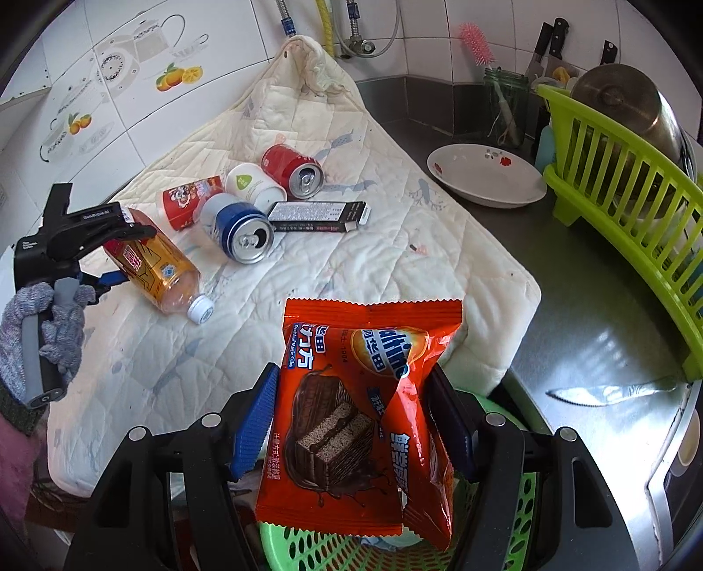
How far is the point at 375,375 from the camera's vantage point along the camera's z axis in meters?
0.10

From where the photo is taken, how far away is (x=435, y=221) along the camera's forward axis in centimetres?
29.7

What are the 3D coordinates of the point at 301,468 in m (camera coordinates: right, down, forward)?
(-0.018, 0.062, 0.084)

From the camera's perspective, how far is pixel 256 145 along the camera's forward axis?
39.0 centimetres

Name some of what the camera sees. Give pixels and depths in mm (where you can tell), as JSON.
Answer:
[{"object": "steel counter", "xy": [580, 334], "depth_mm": 196}, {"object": "quilt", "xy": [352, 272], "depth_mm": 273}, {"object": "green dish rack", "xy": [624, 185]}, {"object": "red can", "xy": [292, 171], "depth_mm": 327}, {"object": "white plate", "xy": [488, 180], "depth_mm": 347}, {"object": "white cup", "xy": [253, 185], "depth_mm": 322}]

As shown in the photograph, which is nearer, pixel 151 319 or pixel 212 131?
pixel 151 319

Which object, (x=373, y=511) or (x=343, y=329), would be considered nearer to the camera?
(x=373, y=511)

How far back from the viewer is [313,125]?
1.340 feet

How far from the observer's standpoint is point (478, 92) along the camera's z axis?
39.6cm

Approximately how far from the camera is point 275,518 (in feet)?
0.23

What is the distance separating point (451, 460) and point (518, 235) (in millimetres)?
302

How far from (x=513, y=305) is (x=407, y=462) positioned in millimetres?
176

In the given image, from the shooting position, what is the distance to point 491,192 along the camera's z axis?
1.078 feet

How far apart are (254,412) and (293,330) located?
46mm

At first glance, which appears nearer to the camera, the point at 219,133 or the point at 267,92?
the point at 267,92

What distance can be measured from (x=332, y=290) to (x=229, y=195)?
0.644 feet

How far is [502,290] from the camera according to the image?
0.690 feet

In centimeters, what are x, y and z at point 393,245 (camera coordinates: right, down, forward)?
(4.6, -5.8, 28.7)
